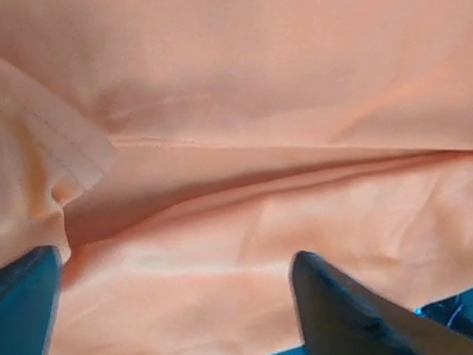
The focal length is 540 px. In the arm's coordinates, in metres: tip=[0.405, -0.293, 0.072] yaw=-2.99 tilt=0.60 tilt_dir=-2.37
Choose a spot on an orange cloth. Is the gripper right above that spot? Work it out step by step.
Orange cloth: pixel (221, 59)
Where the gripper would land: (103, 177)
Error right in the image ≈ 0.045 m
Error up in the image ≈ 0.036 m
Image right, in the arm's axes = (cos(yaw), sin(yaw)) = (cos(-2.99), sin(-2.99)) = (-0.989, -0.151)
Image up, in the arm's axes = (-sin(yaw), cos(yaw)) = (0.151, -0.989)
Move = error right * image right + error up * image up = 0.045 * (-0.989, -0.151) + 0.036 * (0.151, -0.989) = (-0.039, -0.042) m
Target = tip + move = (0.405, -0.293) + (-0.039, -0.042) = (0.366, -0.335) m
Distance to move = sqrt((-0.039)^2 + (-0.042)^2) = 0.057 m
Lined up (within 0.02 m)? 0.057 >= 0.02, so no
